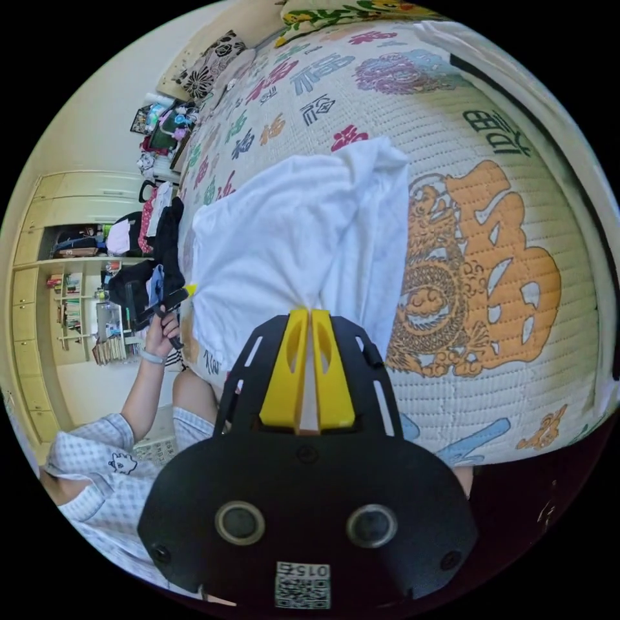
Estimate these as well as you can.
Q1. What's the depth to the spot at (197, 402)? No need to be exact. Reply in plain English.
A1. Estimated at 42 centimetres.

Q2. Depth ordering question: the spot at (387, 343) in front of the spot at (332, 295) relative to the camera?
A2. Yes.

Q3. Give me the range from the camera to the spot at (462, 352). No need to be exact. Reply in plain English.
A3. It's 9 centimetres away.

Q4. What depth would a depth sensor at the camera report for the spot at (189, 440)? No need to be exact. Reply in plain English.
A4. About 33 centimetres.

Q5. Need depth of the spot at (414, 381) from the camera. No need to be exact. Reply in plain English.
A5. It's roughly 11 centimetres from the lens.

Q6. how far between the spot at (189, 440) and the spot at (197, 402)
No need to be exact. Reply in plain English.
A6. Roughly 11 centimetres in a straight line.

